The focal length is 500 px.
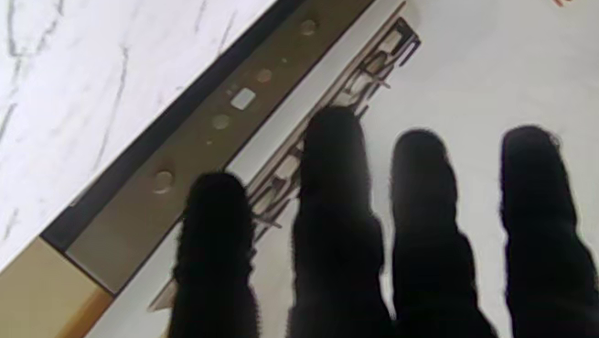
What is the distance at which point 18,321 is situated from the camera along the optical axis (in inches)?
19.67

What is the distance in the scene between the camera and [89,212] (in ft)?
1.76

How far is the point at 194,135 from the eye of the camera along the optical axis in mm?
543

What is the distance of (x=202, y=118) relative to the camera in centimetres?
54.6

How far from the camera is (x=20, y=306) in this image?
50.4 cm

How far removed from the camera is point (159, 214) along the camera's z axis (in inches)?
20.97

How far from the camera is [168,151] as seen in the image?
0.55 metres

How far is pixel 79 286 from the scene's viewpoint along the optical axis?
20.22 inches
